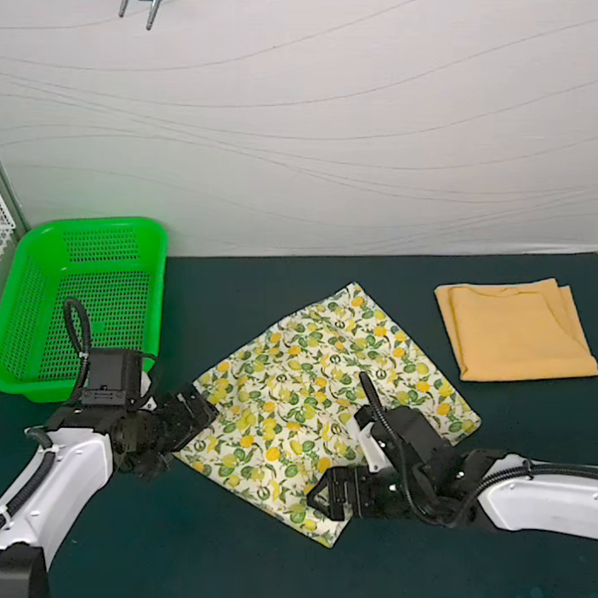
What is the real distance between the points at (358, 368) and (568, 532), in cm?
52.2
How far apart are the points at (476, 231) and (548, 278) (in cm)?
16.7
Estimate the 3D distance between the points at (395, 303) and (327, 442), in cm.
33.2
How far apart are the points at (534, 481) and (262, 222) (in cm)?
76.2
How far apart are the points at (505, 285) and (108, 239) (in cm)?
75.6
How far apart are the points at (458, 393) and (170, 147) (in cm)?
64.4
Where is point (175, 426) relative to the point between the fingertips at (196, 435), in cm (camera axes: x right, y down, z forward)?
-1.0, -3.0, -10.0
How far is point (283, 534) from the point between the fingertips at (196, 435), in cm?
18.9
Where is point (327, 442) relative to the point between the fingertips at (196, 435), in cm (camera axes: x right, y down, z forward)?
19.0, 2.4, 6.3
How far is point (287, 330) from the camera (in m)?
1.114
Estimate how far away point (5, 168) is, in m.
1.103
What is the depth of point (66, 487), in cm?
53.6
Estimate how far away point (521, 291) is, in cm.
115.9
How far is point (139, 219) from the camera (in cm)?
121.1
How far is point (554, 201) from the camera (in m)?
1.184
